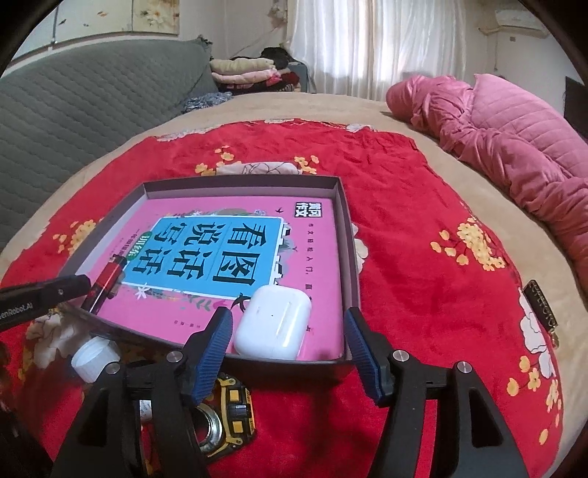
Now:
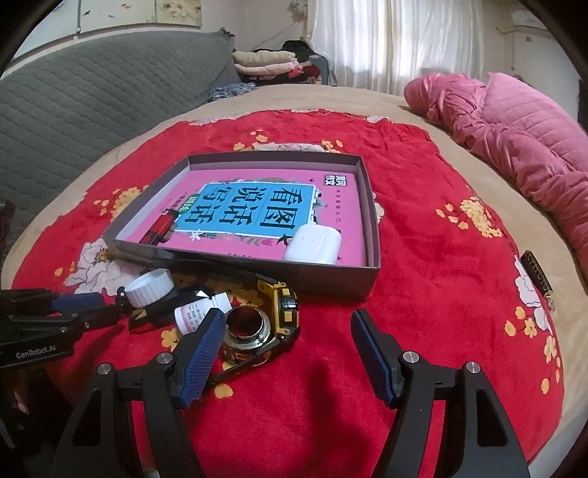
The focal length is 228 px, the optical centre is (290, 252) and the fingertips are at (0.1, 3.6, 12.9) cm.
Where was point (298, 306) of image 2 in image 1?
[251, 407]
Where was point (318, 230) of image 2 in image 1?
[280, 295]
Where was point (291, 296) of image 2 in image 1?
[241, 401]
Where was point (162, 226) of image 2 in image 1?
[108, 278]
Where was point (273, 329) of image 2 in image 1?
[224, 434]
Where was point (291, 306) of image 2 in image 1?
[240, 414]
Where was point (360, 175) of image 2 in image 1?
[338, 202]
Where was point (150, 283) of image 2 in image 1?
[93, 359]
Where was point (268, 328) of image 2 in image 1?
[218, 430]
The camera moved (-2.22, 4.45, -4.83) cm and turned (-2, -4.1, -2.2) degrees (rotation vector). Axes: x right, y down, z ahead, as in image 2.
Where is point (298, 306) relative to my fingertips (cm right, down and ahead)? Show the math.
Same point in image 1: (251, 407)
Lens distortion: too large to triangulate
Depth: about 15.2 cm
Right of the camera = (x - centre x) * depth / focal length = (298 - 290) * 15.2 / 228 = 0.5 cm
Down from the camera = (y - centre y) * depth / focal length = (306 - 252) * 15.2 / 228 = 3.6 cm
From the fingertips = (right, down, depth) - fingertips = (0.5, 3.6, 15.2) - (0.1, 3.6, 12.9) = (0.4, 0.0, 2.3) cm
Would closing now pinch that exact spot? no
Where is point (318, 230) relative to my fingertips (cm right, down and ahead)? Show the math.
Same point in image 1: (280, 295)
Lens distortion: small
With the camera's turn undone = (280, 295) rotated by (2, 4.1, 2.2) degrees = (295, 287)
Parallax in y = 287 - 230 = 57 px
Pixels from centre = 287 - 252 = 35 px
Depth = (focal length * move down - pixels from centre * move ahead) / parallax = (228 * 4.45 - 35 * (-4.83)) / 57 = (1014.6 - (-169.05)) / 57 = 1183.65 / 57 = 20.8 cm
Right of the camera = (x - centre x) * depth / focal length = (318 - 290) * 20.8 / 228 = 2.6 cm
Down from the camera = (y - centre y) * depth / focal length = (230 - 252) * 20.8 / 228 = -2.0 cm
From the fingertips = (right, down, depth) - fingertips = (2.6, -2.0, 20.8) - (0.1, 3.6, 12.9) = (2.5, -5.6, 7.9) cm
Would closing now pinch that exact spot? no
